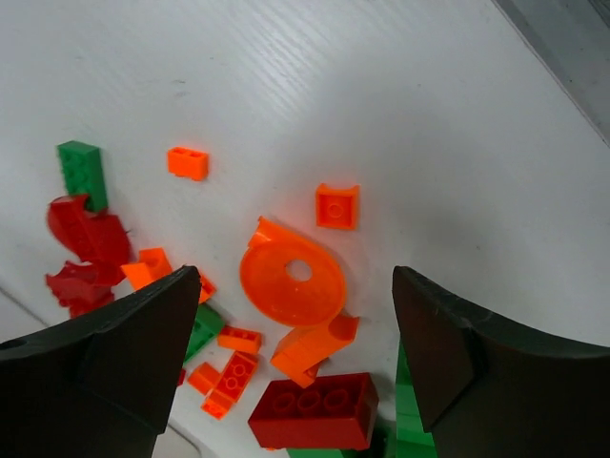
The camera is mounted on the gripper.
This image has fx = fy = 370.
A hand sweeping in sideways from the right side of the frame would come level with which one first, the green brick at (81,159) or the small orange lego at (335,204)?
the small orange lego
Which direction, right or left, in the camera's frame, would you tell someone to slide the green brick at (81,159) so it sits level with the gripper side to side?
right
